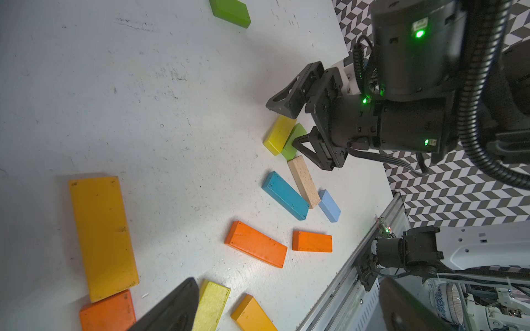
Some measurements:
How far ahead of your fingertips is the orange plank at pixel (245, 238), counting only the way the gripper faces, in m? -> Measured along the approach axis, the fingertips are short of the orange plank at pixel (245, 238) by 0.114 meters.
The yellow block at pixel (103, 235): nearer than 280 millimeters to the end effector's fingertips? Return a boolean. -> True
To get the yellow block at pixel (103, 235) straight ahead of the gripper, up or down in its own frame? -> In the tool frame, pointing straight at the yellow block at pixel (103, 235) requires the gripper to move down.
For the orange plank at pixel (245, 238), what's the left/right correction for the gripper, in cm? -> To line the gripper up with the orange plank at pixel (245, 238), it needs to move 4.3 centimeters to the left.
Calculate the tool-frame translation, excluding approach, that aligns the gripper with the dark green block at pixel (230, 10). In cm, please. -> To center the dark green block at pixel (230, 10) on the tool axis, the gripper moves 7.6 centimeters to the left and 17.3 centimeters up.
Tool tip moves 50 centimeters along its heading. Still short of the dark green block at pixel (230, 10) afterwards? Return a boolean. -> False
